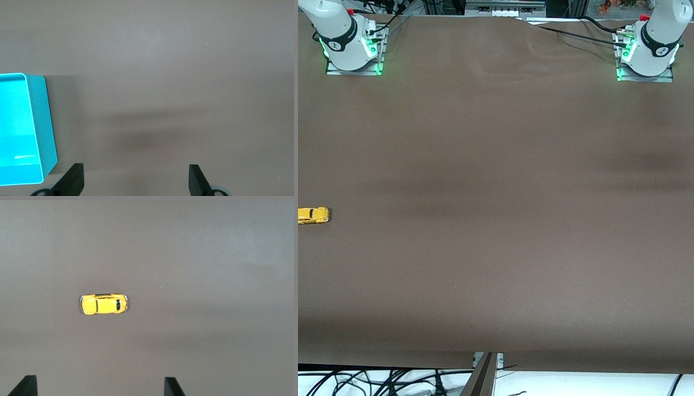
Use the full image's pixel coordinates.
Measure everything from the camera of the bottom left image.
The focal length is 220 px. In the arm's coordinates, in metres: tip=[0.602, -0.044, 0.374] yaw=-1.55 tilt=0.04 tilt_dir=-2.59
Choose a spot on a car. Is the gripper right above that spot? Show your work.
Car: at (105, 304)
Spot straight below the gripper: (107, 307)
Gap right in the image ≈ -0.006 m
Gap up in the image ≈ 0.005 m
Image right, in the arm's axes = (cos(yaw), sin(yaw)) = (cos(-1.55), sin(-1.55)) = (0.021, -1.000)
Image up, in the arm's axes = (-sin(yaw), cos(yaw)) = (1.000, 0.021)
Move = gap right · image right + gap up · image up = -0.006 · (0.021, -1.000) + 0.005 · (1.000, 0.021) = (0.005, 0.006) m
Goal = tip + move = (0.602, -0.044) + (0.005, 0.006) = (0.607, -0.038) m
Distance to move = √(0.005² + 0.006²) = 0.008 m
Lined up (within 0.02 m)? 0.008 < 0.02, so yes
